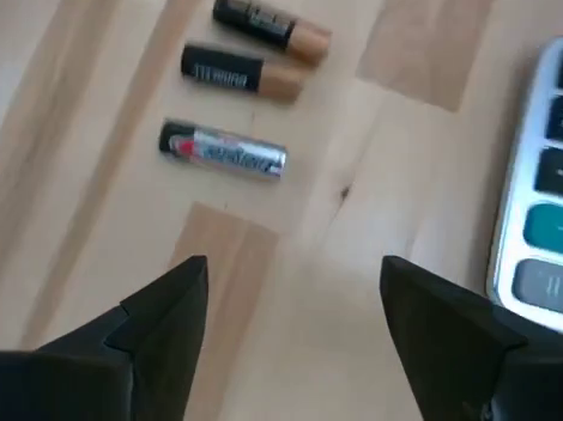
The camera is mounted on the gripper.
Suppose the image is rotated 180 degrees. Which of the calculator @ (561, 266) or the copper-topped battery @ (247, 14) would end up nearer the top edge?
the calculator
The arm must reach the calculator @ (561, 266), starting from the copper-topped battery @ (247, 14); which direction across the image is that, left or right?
right
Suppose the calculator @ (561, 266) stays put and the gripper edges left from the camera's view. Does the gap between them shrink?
no
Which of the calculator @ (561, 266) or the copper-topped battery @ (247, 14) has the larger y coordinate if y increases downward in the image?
the calculator
